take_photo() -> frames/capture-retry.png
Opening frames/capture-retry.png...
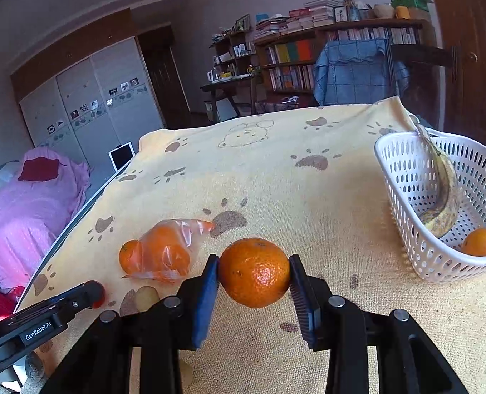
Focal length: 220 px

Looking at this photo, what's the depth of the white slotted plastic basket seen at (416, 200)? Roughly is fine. around 19 centimetres
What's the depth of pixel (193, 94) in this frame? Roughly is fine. around 467 centimetres
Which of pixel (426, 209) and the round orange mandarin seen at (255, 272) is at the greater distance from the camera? pixel (426, 209)
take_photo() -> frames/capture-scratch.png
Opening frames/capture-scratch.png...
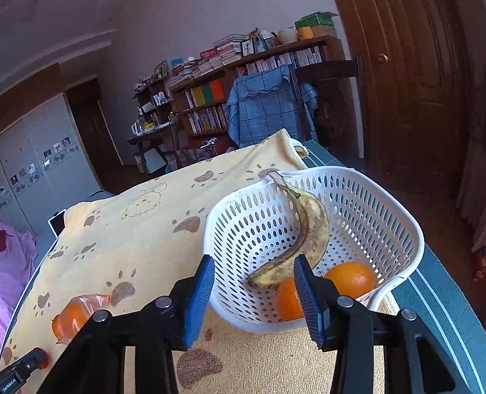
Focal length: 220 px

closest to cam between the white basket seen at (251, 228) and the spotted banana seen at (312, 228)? the spotted banana
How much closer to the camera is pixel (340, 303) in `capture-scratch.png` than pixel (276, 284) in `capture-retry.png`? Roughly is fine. 3 centimetres
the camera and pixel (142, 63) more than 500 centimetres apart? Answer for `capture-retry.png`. no
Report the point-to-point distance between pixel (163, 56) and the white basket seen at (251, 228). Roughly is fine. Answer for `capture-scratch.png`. around 278 centimetres
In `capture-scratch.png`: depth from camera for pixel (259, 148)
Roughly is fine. around 48 centimetres
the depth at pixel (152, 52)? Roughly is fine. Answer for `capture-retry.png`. around 426 centimetres
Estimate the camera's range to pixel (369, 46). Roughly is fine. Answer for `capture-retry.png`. around 84 centimetres
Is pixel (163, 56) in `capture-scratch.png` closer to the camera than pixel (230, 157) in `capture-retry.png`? no
